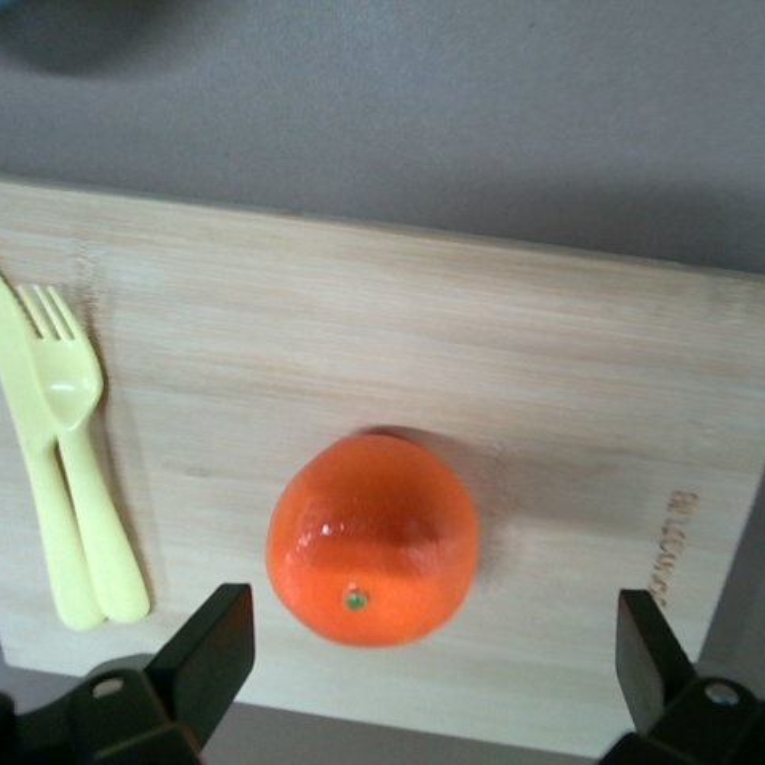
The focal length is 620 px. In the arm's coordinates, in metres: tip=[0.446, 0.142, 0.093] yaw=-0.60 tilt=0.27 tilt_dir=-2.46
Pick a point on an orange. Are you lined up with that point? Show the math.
Orange: at (372, 529)
Spot straight below the gripper: (455, 526)
Offset right in the picture ≈ -0.026 m
Offset up in the picture ≈ 0.006 m
Picture right, in the arm's axes = (cos(yaw), sin(yaw)) = (cos(-0.60), sin(-0.60)) = (0.825, -0.565)
Picture up, in the arm's axes = (-sin(yaw), cos(yaw)) = (0.565, 0.825)
Move = offset right · picture right + offset up · picture up = -0.026 · (0.825, -0.565) + 0.006 · (0.565, 0.825) = (-0.018, 0.020) m
Target = tip + move = (0.446, 0.142) + (-0.018, 0.020) = (0.428, 0.162) m
Length of the move = √((-0.018)² + 0.020²) = 0.027 m
Lined up (within 0.02 m)? 0.027 ≥ 0.02, so no
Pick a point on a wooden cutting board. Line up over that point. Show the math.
Wooden cutting board: at (603, 394)
Spot straight below the gripper: (455, 526)
Offset right in the picture ≈ 0.051 m
Offset up in the picture ≈ 0.033 m
Picture right, in the arm's axes = (cos(yaw), sin(yaw)) = (cos(-0.60), sin(-0.60)) = (0.825, -0.565)
Picture up, in the arm's axes = (-sin(yaw), cos(yaw)) = (0.565, 0.825)
Move = offset right · picture right + offset up · picture up = 0.051 · (0.825, -0.565) + 0.033 · (0.565, 0.825) = (0.061, -0.002) m
Target = tip + move = (0.446, 0.142) + (0.061, -0.002) = (0.507, 0.140) m
Length of the move = √(0.061² + (-0.002)²) = 0.061 m
Lined up before the move (within 0.02 m)? 0.061 ≥ 0.02, so no
